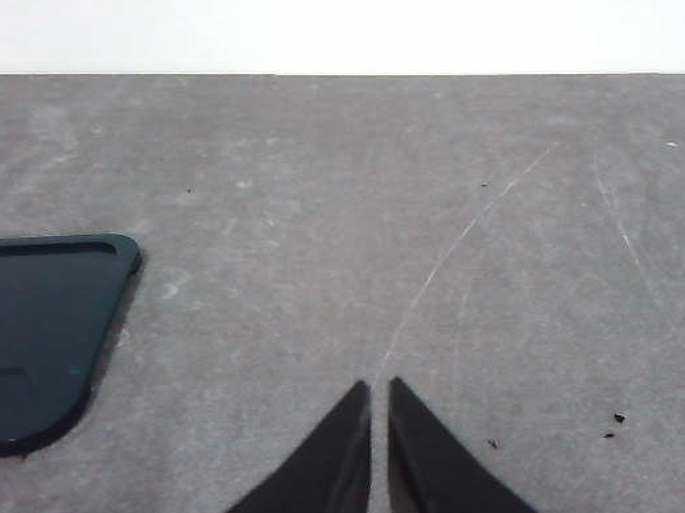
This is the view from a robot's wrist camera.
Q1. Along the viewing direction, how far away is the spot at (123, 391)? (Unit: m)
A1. 0.284 m

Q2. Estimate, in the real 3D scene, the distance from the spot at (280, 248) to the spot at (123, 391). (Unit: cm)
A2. 13.7 cm

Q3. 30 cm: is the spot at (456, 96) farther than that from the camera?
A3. yep

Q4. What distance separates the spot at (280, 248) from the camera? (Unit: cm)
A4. 38.6 cm

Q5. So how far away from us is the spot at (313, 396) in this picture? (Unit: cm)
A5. 28.0 cm

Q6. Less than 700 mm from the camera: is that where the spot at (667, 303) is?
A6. yep

